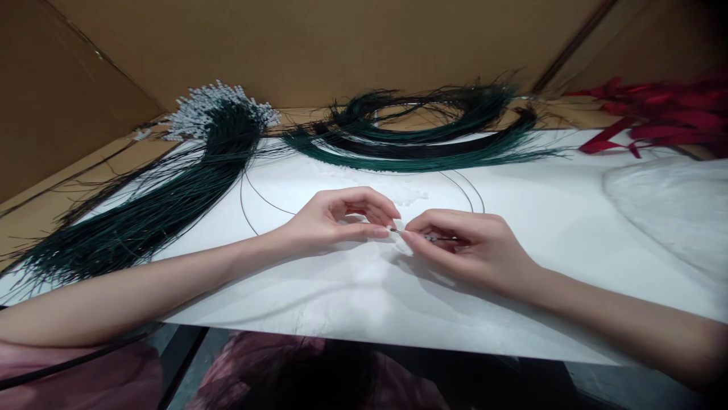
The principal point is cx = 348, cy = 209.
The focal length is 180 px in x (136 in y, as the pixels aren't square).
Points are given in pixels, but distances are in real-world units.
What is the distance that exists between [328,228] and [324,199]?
3.5 cm

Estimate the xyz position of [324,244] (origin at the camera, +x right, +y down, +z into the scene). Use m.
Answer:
(-0.021, 0.041, 0.156)

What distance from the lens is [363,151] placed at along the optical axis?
32.4cm

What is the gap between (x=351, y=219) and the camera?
23.0 cm

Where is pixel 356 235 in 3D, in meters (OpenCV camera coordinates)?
(0.008, 0.034, 0.168)

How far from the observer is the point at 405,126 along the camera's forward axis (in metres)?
0.363

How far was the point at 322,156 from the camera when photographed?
0.323m

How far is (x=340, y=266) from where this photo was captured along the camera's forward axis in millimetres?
191

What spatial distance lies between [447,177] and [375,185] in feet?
0.347

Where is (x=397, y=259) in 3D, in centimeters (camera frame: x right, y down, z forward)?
(5.3, 7.2, 19.1)

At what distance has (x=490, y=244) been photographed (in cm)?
12.7

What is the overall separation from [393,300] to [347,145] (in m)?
0.324

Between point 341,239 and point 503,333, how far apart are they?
16.7 centimetres

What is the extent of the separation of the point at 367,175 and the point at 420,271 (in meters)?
0.188

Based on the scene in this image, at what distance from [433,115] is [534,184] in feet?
0.841

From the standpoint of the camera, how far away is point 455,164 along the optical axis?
27.7 centimetres

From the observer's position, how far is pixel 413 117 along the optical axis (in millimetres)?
381

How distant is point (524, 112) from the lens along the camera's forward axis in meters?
0.348
